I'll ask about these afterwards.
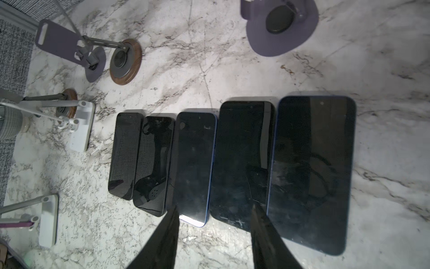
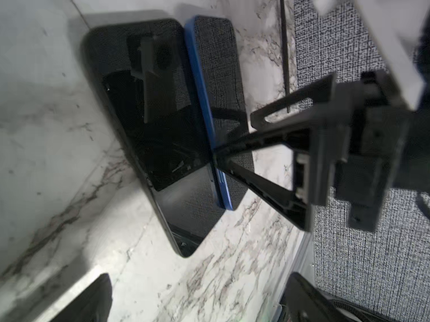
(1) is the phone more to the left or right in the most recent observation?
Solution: left
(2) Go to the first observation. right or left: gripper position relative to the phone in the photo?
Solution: left
